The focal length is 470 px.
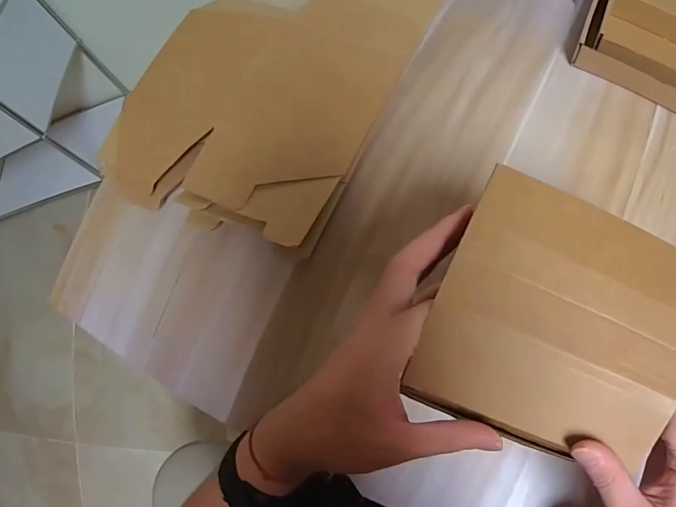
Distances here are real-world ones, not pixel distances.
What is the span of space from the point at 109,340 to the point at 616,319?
1.614 feet

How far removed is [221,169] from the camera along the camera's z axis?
44.8 centimetres

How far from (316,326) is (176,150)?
23.4 centimetres

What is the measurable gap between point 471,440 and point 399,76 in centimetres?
38.5

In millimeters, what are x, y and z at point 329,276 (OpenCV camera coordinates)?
(-8, 22, 441)

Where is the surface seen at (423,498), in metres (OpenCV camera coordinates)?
(0.068, 0.215, 0.366)

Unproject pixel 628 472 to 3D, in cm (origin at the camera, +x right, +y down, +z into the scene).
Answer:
(15.8, 12.2, 20.2)

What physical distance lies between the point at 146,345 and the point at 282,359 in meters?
0.160

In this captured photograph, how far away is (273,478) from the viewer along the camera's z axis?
270 millimetres

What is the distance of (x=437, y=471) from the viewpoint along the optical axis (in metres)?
0.370

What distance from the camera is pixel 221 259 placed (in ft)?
1.516

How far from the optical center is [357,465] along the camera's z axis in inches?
9.90

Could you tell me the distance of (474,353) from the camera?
0.242 m

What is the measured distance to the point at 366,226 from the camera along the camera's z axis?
450 mm

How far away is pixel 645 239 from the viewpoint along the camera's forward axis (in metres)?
0.230

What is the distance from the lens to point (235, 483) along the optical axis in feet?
0.940
